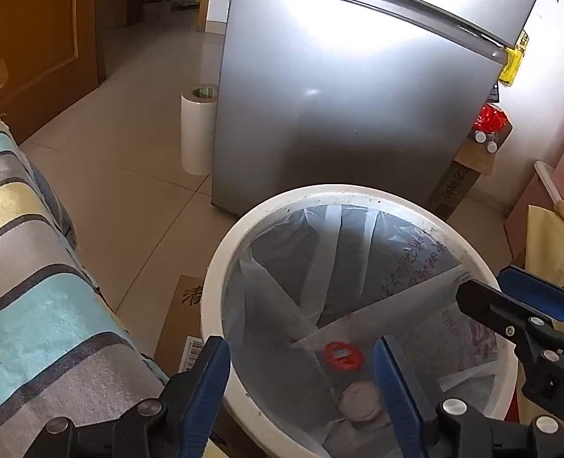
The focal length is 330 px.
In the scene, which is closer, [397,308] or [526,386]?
[526,386]

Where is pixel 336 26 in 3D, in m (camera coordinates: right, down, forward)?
(0.081, -0.327, 0.454)

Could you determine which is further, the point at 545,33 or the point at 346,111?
the point at 545,33

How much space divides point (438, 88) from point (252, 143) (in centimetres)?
38.0

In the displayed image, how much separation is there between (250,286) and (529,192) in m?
1.16

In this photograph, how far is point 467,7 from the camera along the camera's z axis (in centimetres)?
36.0

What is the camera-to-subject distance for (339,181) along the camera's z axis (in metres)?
0.67

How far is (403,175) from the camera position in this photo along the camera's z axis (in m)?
0.61

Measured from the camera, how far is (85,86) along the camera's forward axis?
1212mm

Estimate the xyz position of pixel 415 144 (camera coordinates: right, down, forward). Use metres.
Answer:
(0.241, -0.158, 0.557)

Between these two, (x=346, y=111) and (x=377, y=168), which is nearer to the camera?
(x=346, y=111)

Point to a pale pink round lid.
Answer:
[362, 400]

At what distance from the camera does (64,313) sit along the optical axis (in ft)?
0.42

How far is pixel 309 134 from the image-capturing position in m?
0.61

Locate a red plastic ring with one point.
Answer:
(344, 355)

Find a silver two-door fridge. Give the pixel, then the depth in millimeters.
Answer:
(362, 68), 490 millimeters

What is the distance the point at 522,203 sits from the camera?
3.249 ft

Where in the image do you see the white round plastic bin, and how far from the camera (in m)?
(250, 423), 0.147 m

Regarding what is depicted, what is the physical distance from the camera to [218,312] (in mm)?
189

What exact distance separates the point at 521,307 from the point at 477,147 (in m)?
0.84

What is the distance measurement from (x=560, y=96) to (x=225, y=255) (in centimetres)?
119.4
